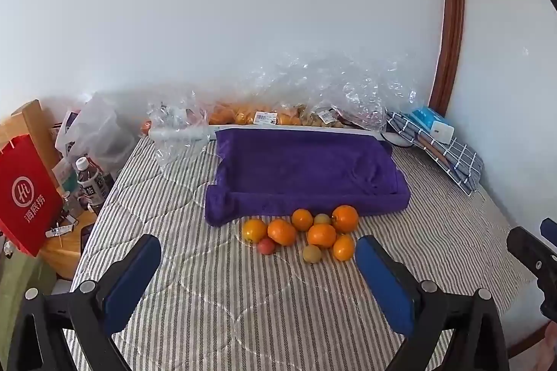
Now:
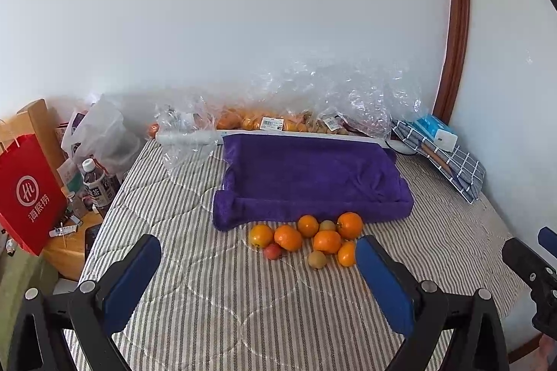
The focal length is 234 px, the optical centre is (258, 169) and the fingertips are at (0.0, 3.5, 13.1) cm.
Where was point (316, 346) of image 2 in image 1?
[312, 343]
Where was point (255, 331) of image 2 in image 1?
[249, 328]
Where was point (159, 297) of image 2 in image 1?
[151, 294]
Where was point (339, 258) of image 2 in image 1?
[335, 252]
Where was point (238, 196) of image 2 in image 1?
[230, 191]
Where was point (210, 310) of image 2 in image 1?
[202, 307]
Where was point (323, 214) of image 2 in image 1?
[318, 208]
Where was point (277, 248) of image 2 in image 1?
[270, 243]
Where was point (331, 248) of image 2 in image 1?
[326, 242]
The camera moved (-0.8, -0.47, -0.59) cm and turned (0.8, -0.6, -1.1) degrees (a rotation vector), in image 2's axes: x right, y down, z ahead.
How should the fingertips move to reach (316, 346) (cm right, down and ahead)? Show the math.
Same point in image 1: (312, 343)
Lens distortion: too large to triangulate
Estimated depth: about 20.8 cm
Right of the camera: about 6.7 cm
Down from the camera: about 20.5 cm
From the fingertips = (right, down, depth) - fingertips = (6.7, 20.5, 20.8) - (0.0, 3.5, 13.1) = (6.7, 17.0, 7.7) cm
Would the fingertips close on that exact spot? no
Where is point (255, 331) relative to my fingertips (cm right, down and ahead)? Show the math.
Same point in image 1: (249, 328)
Lens distortion: too large to triangulate
Estimated depth: about 22.7 cm
Right of the camera: about -0.4 cm
Down from the camera: about 19.0 cm
From the fingertips = (right, down, depth) - fingertips = (-0.4, 19.0, 22.7) - (0.0, 3.5, 13.1) = (-0.4, 15.5, 9.6) cm
Would the fingertips close on that exact spot? no
